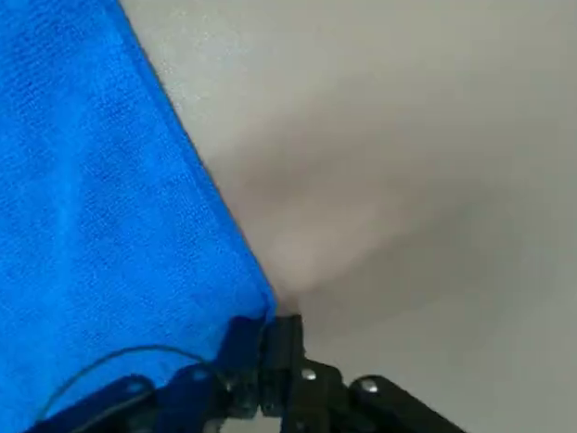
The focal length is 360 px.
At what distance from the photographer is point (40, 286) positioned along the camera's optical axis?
16.2cm

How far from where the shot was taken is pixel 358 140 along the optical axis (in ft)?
0.489

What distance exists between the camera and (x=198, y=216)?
0.155m

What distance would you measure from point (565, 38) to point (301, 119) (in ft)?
0.353

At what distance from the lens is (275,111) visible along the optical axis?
0.478ft

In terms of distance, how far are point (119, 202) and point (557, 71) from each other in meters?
0.188

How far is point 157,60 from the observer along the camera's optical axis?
14.0cm

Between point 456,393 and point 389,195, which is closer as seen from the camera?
point 389,195

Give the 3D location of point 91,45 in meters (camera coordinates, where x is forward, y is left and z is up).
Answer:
(0.137, 0.075, 0.065)

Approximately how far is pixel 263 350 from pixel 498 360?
0.129 m

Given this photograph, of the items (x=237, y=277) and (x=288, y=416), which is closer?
(x=288, y=416)

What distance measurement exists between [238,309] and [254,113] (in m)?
0.088

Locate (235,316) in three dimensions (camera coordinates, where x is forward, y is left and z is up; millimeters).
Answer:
(167, 25, -47)

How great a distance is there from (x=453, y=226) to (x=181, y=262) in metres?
0.122

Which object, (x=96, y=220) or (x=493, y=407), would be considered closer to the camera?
(x=96, y=220)

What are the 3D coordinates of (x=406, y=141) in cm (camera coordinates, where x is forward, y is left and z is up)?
(15.0, -4.9, 3.1)

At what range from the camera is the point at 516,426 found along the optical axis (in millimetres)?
189

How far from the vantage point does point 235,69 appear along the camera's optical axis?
5.57 inches

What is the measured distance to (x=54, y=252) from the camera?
158 millimetres

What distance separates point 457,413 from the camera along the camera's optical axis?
0.608 feet

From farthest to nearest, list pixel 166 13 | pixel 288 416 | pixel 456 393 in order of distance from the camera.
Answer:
1. pixel 456 393
2. pixel 166 13
3. pixel 288 416

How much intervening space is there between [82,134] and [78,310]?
80 millimetres

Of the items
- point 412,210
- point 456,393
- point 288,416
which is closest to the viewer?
point 288,416
